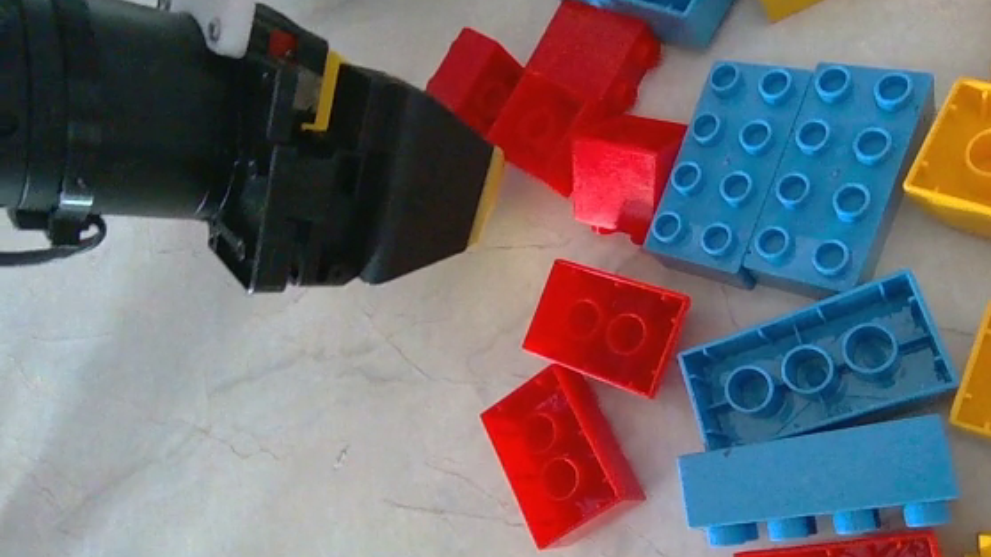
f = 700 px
Operator: Would shifting the red lego at [565, 467] a little to the left in the picture bring it closer to the blue brick at [862, 352] there?
Robot: no
Operator: Which way does the blue brick at [862, 352] slide in the picture if it's pulled toward the red lego at [565, 467], left or right?
Robot: left
Operator: Scrolling through this picture from its lower end, which of the blue brick at [862, 352] or the red lego at [565, 467] do you come across first?
Robot: the red lego
